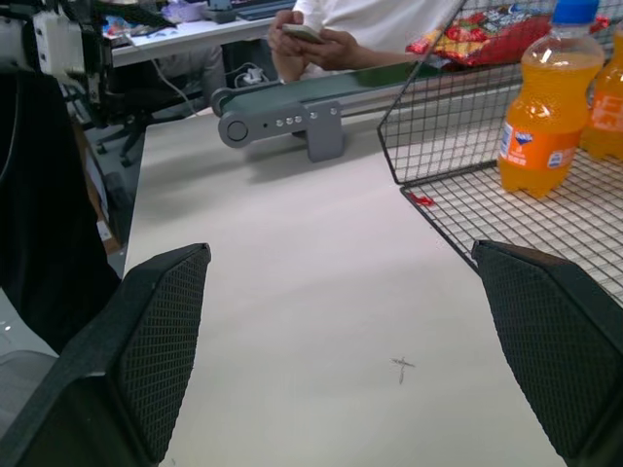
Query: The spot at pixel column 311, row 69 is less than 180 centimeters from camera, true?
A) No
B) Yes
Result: B) Yes
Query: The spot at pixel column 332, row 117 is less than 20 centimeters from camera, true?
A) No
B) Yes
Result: A) No
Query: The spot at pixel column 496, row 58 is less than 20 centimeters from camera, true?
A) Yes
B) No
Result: B) No
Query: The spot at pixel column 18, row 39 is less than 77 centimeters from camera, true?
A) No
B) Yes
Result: B) Yes
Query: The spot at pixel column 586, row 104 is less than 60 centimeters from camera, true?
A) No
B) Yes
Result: B) Yes
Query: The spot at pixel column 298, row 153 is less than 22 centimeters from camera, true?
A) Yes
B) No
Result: B) No
